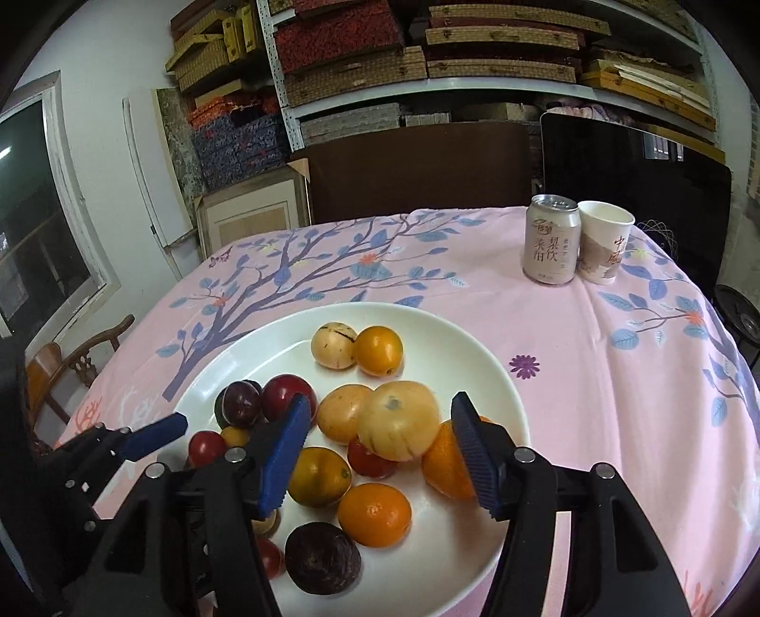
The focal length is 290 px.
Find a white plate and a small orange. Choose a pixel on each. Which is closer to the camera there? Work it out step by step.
White plate: pixel (452, 545), depth ≈ 11.8 cm
Small orange: pixel (378, 350), depth ≈ 20.8 cm
Comparison: 11.8 < 20.8
Closer to the camera: white plate
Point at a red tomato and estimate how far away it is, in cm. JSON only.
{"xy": [362, 461], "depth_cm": 14.7}
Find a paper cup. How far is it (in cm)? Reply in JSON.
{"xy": [605, 223], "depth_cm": 22.4}
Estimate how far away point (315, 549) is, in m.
0.111
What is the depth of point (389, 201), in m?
1.006
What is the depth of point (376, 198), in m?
1.009
